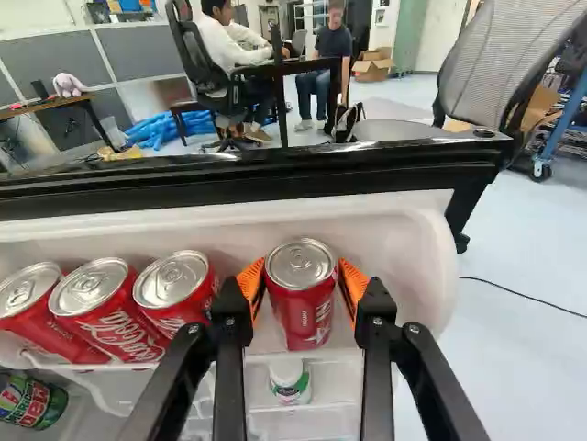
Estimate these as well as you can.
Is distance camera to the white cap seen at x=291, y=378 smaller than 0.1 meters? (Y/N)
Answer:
N.
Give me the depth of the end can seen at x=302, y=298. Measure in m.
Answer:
Around 0.157 meters.
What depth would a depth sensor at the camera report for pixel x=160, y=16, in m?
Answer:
Around 2.733 meters.
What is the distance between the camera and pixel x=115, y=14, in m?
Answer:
Around 2.377 meters.
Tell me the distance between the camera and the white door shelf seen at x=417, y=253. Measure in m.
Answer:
Around 0.179 meters.
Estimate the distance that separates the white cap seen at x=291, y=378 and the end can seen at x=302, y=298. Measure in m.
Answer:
Around 0.164 meters.
